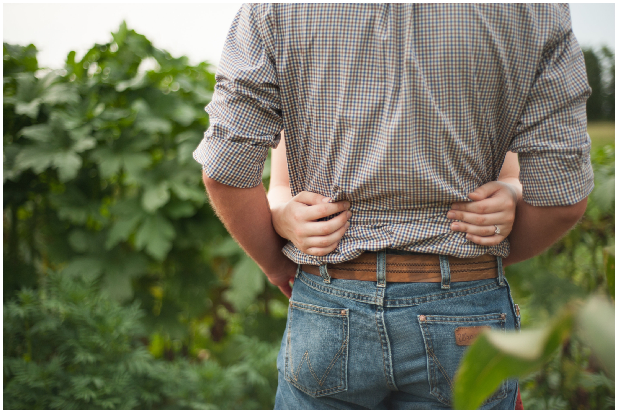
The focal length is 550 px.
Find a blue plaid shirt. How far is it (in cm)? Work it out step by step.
Pixel: (403, 112)
Edges: (209, 109), (582, 115)
Span in pixels = √((582 - 209)² + (115 - 109)²) = 373 px
Actual span ≈ 56.1 cm
Depth = focal length × actual span / span in pixels = 550 × 56.1 / 373 = 82.7 cm
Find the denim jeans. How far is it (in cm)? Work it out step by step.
Pixel: (384, 342)
Edges: (277, 358), (518, 323)
Span in pixels = √((518 - 277)² + (358 - 323)²) = 244 px
Actual span ≈ 38.6 cm
Depth = focal length × actual span / span in pixels = 550 × 38.6 / 244 = 87.0 cm
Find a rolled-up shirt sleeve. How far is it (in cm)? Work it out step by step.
Pixel: (555, 127)
Edges: (550, 205), (565, 8)
Span in pixels = √((565 - 550)² + (205 - 8)²) = 198 px
Actual span ≈ 29.3 cm
Depth = focal length × actual span / span in pixels = 550 × 29.3 / 198 = 81.4 cm
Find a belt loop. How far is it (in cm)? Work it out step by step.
Pixel: (381, 268)
Edges: (381, 251), (381, 286)
Span in pixels = 286 - 251 = 35 px
Actual span ≈ 5.5 cm
Depth = focal length × actual span / span in pixels = 550 × 5.5 / 35 = 86.4 cm
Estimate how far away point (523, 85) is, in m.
0.808
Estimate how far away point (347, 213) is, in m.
0.895
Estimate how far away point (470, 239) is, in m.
0.856
